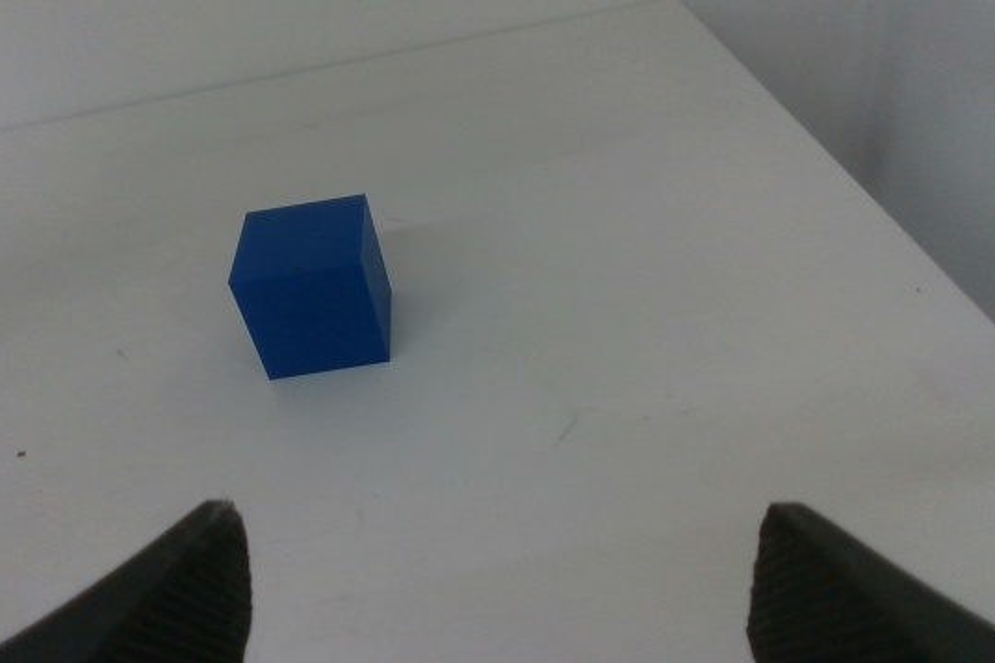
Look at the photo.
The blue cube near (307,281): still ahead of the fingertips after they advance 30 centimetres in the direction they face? No
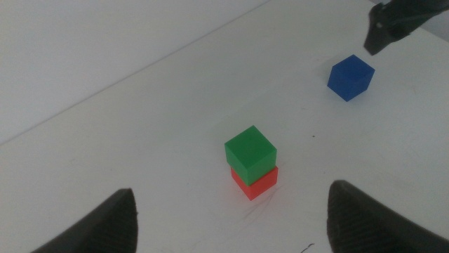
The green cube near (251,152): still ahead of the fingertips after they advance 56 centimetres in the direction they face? No
